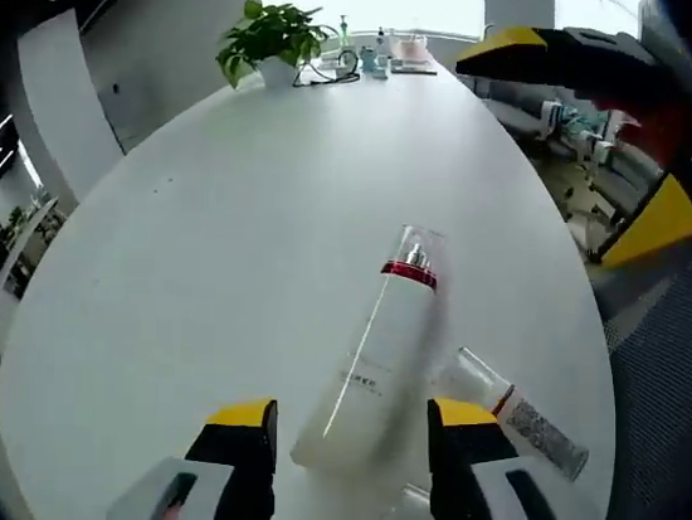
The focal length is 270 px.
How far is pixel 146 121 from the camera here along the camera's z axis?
6.462 ft

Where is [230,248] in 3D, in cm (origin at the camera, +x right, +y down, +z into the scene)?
(-11.7, -1.3, 25.2)

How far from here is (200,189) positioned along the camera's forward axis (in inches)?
13.65

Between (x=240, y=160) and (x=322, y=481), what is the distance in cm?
42.6

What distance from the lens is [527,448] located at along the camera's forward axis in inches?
4.17

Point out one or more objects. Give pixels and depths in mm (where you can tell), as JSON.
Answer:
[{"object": "tall white bottle", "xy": [374, 358], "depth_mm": 129}, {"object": "potted plant", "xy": [267, 37]}, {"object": "white table", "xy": [185, 251], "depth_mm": 261}, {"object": "smaller bottle", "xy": [522, 414], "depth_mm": 114}]

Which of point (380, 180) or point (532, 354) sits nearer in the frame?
point (532, 354)

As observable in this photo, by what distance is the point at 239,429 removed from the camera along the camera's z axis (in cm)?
7.1

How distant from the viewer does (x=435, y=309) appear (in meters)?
0.185

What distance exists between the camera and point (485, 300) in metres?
0.184

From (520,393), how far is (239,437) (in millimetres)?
170

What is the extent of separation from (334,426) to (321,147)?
36.0 cm

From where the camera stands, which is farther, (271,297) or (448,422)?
(271,297)

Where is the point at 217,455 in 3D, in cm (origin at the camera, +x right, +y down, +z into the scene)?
(-4.0, 5.9, 5.8)

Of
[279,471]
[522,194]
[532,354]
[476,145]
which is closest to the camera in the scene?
[279,471]

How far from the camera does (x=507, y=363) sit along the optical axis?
0.150 meters

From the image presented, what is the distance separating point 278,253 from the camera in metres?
0.239
